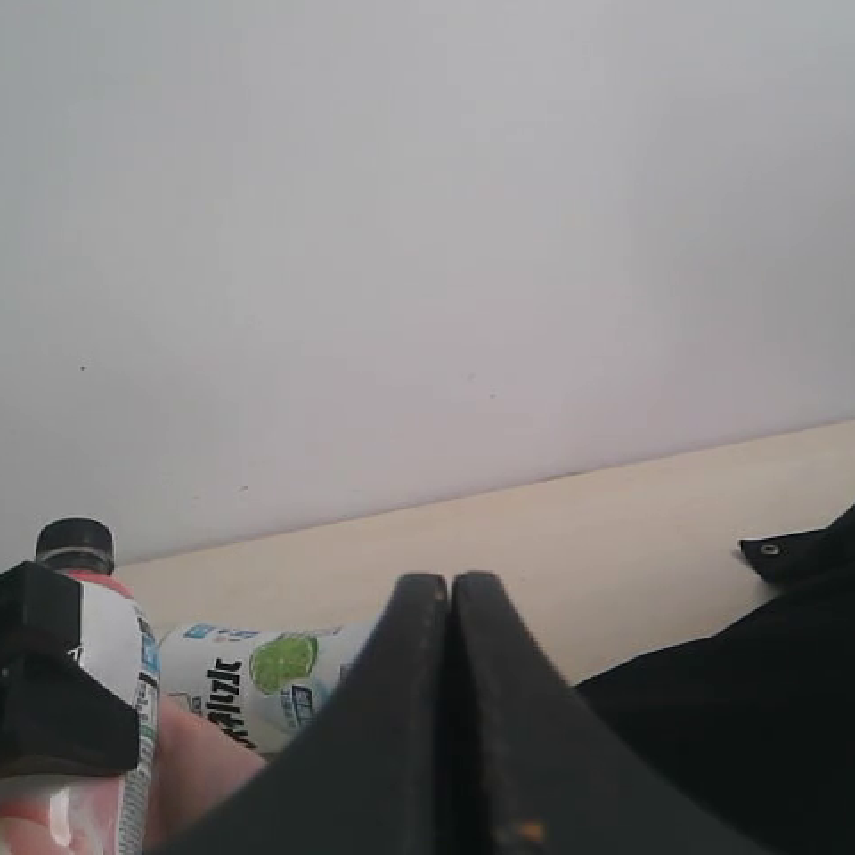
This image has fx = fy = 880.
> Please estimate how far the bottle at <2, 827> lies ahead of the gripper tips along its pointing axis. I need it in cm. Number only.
5.4
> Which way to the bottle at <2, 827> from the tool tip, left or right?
left
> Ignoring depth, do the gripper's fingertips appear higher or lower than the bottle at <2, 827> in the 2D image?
higher
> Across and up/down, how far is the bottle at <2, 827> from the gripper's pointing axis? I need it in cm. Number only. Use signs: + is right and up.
-10.1, -8.9
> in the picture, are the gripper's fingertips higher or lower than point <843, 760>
higher
